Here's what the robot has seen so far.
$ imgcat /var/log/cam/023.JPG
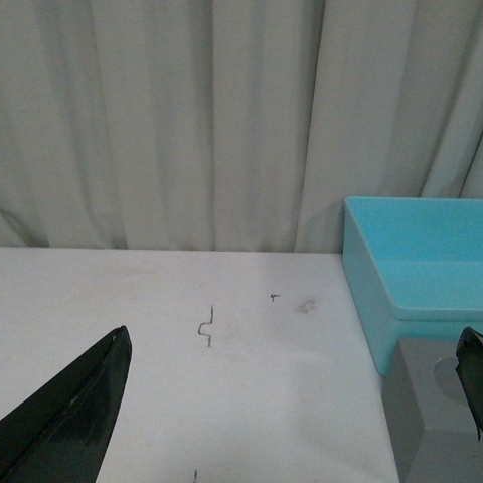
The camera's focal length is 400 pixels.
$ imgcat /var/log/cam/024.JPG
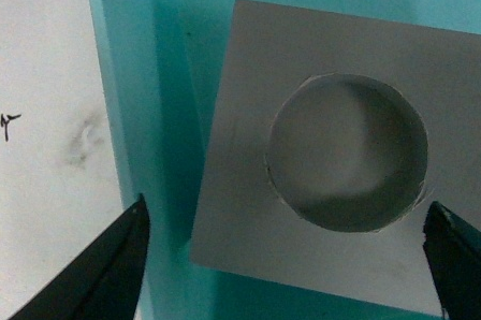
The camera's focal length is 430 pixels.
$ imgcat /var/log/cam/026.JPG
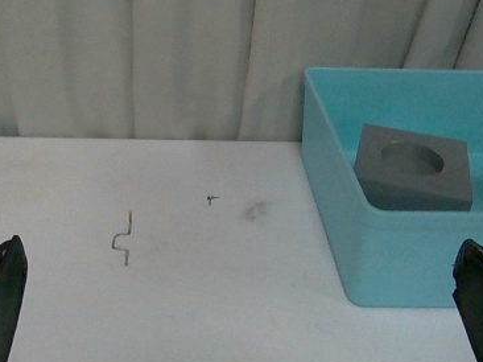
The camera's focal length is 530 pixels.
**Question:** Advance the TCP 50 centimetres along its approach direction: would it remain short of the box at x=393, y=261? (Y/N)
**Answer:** N

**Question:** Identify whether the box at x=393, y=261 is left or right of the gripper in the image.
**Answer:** Right

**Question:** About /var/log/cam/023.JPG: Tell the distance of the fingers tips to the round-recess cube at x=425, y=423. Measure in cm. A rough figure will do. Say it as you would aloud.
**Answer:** Twenty-three centimetres

